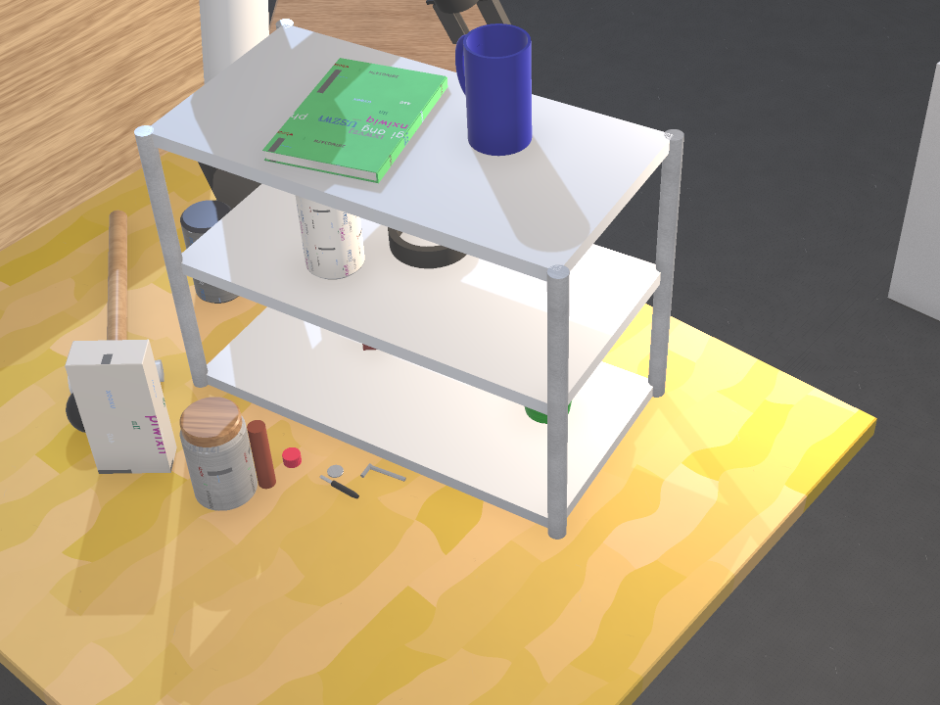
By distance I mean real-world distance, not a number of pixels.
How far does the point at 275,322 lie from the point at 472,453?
1.112ft

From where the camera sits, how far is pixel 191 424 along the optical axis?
1509 millimetres

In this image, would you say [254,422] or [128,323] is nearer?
[254,422]

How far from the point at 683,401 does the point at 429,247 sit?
360 mm

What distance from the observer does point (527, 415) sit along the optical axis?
1640mm

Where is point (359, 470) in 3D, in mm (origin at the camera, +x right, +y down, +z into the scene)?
(-125, 133, 1610)

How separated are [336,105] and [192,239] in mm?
369

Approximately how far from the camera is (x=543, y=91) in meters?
3.383

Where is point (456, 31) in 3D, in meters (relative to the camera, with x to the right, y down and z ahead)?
(-0.017, -0.421, 1.871)

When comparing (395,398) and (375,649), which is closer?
(375,649)

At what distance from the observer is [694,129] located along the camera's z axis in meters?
3.242

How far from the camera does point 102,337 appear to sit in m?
1.795

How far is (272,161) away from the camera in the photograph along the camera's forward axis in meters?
1.431

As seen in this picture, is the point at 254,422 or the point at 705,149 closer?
the point at 254,422

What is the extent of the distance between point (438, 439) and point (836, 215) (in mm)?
1634

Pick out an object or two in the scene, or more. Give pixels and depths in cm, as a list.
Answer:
- cap [292,457]: 161.1 cm
- jar [217,453]: 150.5 cm

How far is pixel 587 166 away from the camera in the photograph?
4.609 feet

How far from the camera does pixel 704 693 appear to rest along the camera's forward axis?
214.1cm
